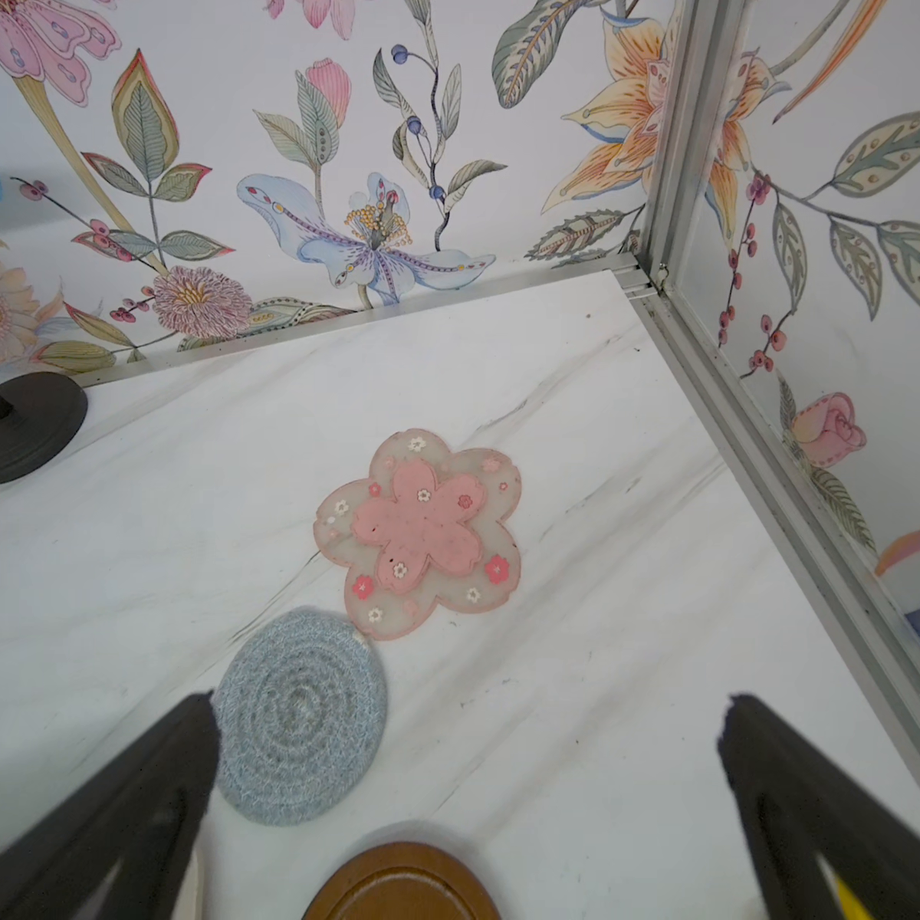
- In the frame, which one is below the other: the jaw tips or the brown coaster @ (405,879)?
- the brown coaster @ (405,879)
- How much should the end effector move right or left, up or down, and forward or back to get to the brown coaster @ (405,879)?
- left 2.7 cm, down 20.6 cm, forward 7.1 cm
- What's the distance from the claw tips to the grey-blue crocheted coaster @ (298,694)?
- 25.6 cm
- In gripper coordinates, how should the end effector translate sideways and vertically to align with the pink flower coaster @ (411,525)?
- left 3.6 cm, down 13.4 cm
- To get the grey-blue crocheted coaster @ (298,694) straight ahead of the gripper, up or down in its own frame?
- down
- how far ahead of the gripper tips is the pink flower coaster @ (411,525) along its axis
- 24.3 cm
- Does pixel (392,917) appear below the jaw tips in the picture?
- yes
